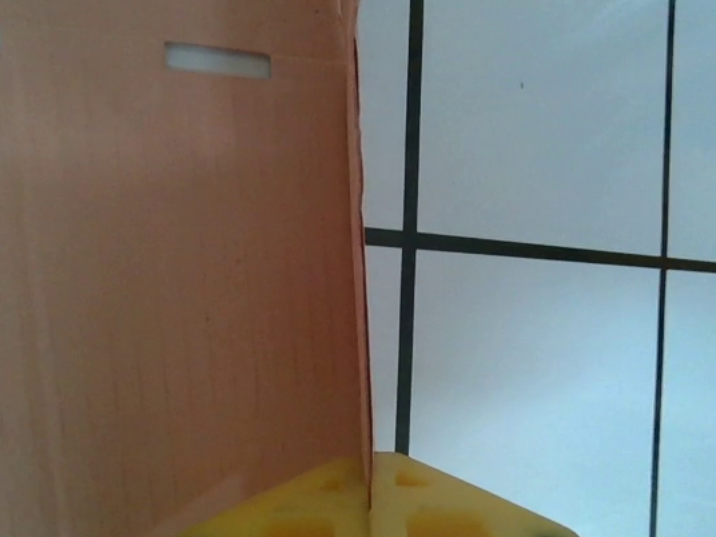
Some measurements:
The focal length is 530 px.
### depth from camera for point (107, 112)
Relative to the camera, point (107, 112) sits at a depth of 92 millimeters.

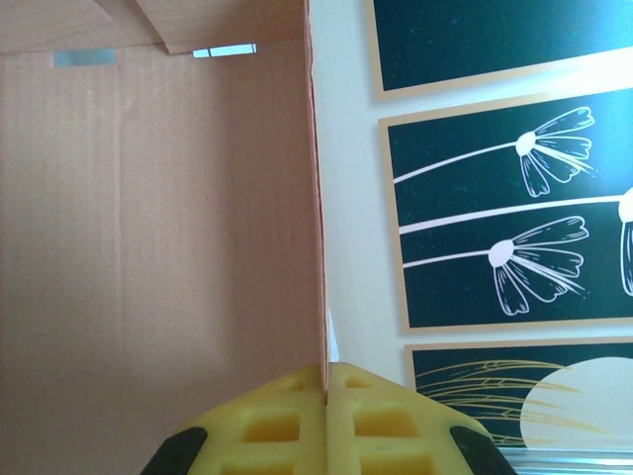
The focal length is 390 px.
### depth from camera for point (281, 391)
Relative to the camera, point (281, 391) sits at a depth of 77 millimeters.

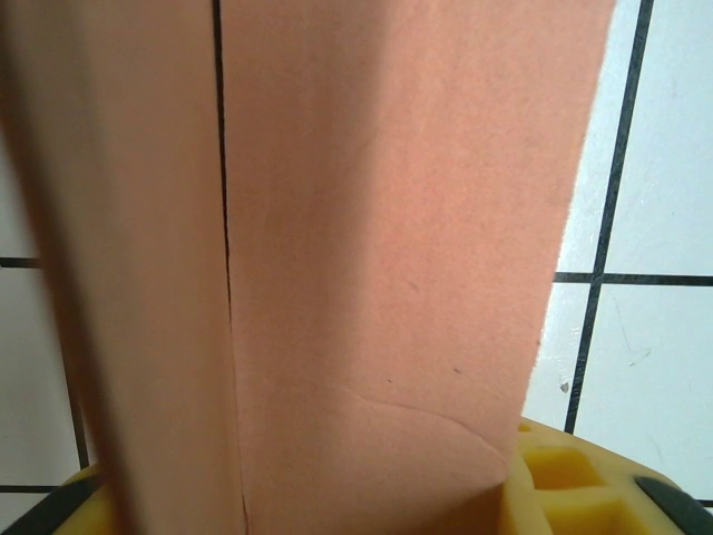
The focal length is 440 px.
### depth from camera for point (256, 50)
Relative to the camera, point (256, 50) sits at a depth of 49 millimeters.

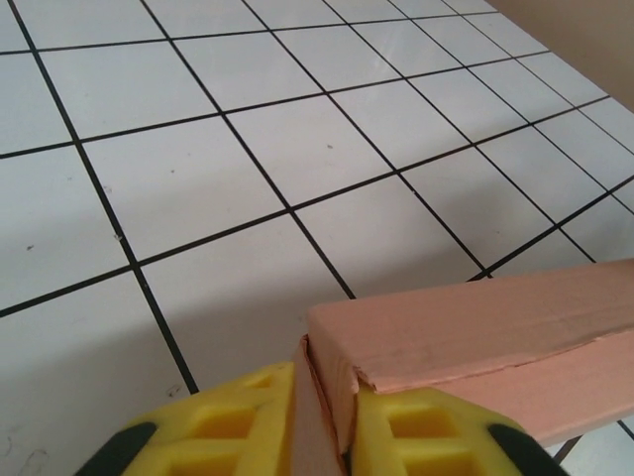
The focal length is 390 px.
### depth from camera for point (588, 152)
Relative to the camera, point (588, 152) sits at a depth of 402 millimeters.

